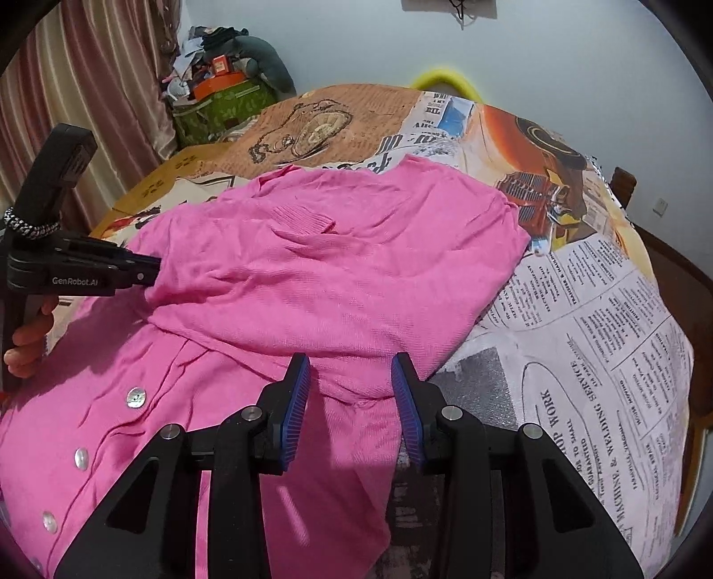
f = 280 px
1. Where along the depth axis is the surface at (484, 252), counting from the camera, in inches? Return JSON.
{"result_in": 6.2}
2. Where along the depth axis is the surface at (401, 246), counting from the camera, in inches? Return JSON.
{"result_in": 6.7}
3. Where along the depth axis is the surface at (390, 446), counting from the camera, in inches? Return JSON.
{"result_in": 4.2}
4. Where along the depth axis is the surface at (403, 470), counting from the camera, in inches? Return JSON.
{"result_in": 4.1}
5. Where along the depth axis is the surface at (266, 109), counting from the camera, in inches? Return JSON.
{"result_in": 23.2}
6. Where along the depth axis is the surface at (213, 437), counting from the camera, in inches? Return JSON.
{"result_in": 2.5}
